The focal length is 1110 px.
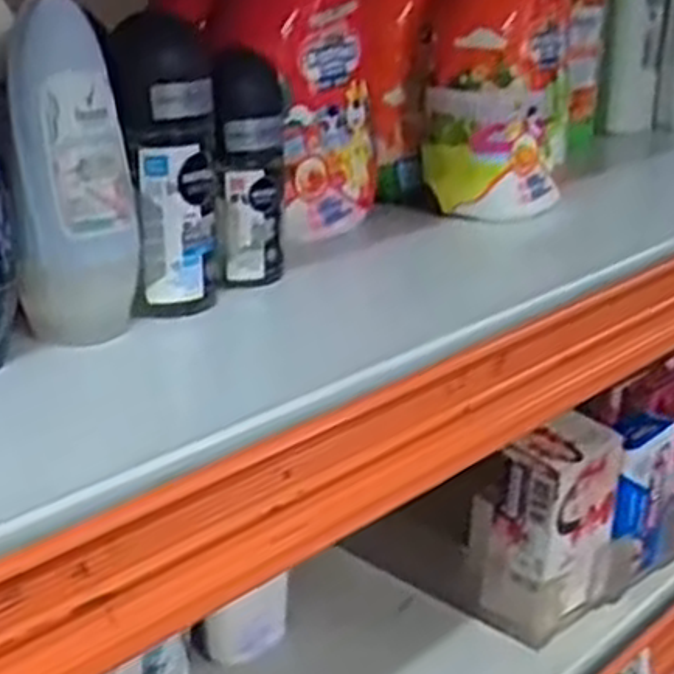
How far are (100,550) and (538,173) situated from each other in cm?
33.7

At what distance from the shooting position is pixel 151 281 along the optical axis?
0.392m

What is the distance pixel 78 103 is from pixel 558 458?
29.0 centimetres

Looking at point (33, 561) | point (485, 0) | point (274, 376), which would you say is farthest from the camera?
point (485, 0)

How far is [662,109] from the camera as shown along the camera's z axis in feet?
2.603

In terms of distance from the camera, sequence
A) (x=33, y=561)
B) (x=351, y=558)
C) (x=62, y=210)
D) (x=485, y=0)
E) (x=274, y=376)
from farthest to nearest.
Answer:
(x=351, y=558), (x=485, y=0), (x=274, y=376), (x=62, y=210), (x=33, y=561)

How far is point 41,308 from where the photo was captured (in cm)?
36.4

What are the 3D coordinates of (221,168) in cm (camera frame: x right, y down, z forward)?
(-4.3, -6.3, 41.3)

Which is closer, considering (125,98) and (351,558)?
(125,98)

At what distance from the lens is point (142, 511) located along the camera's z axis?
0.275 meters

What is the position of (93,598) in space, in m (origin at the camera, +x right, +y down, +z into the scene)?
(-0.058, 0.063, 0.261)

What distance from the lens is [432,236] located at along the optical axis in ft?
1.821

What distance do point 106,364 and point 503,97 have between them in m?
0.238

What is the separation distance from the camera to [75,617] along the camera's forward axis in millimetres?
259

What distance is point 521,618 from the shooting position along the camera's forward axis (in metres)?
0.560

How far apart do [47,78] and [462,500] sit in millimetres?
337

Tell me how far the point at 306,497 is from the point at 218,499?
32 millimetres

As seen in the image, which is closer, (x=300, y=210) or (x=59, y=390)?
(x=59, y=390)

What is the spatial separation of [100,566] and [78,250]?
12.3 centimetres

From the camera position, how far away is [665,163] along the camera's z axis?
808mm

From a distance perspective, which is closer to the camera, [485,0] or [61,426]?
[61,426]

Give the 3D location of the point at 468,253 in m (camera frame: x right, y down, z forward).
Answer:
(0.064, -0.041, 0.556)

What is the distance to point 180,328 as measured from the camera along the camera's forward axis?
1.335 feet
